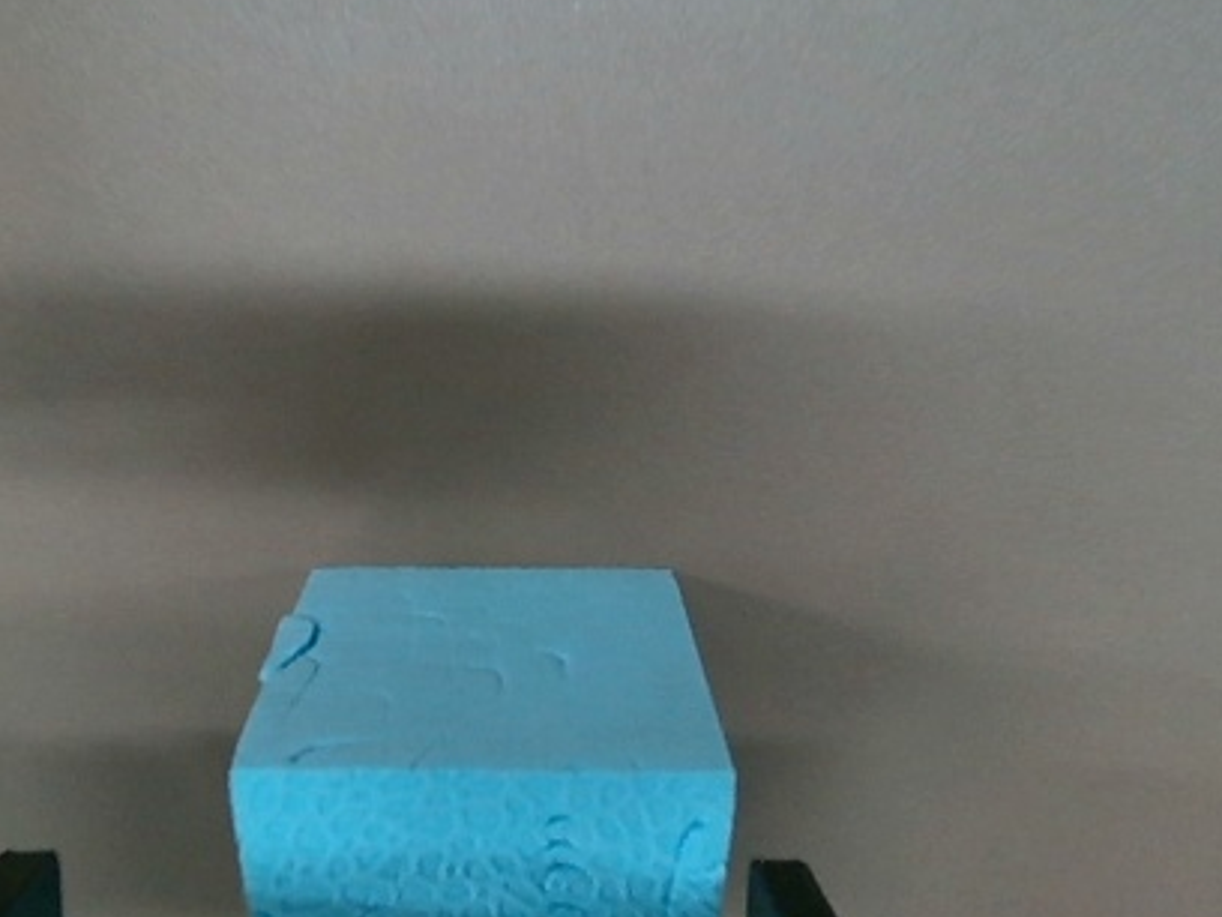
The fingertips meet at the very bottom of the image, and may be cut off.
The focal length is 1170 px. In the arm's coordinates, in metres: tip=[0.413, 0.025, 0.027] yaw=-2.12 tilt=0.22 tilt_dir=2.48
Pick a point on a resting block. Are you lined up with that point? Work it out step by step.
Resting block: pixel (483, 768)
Spot straight below the gripper: (409, 883)
Offset right in the picture: about 0.012 m
Offset up in the picture: about 0.034 m
Picture right, in the arm's axes = (cos(yaw), sin(yaw)) = (cos(-2.12), sin(-2.12)) = (-0.522, -0.853)
Picture up, in the arm's axes = (-sin(yaw), cos(yaw)) = (0.853, -0.522)
Move = offset right * picture right + offset up * picture up = 0.012 * (-0.522, -0.853) + 0.034 * (0.853, -0.522) = (0.023, -0.028) m
Goal = tip + move = (0.413, 0.025) + (0.023, -0.028) = (0.436, -0.003) m
Length of the move = sqrt(0.023^2 + (-0.028)^2) = 0.036 m
Lined up (within 0.02 m)? 0.036 >= 0.02, so no
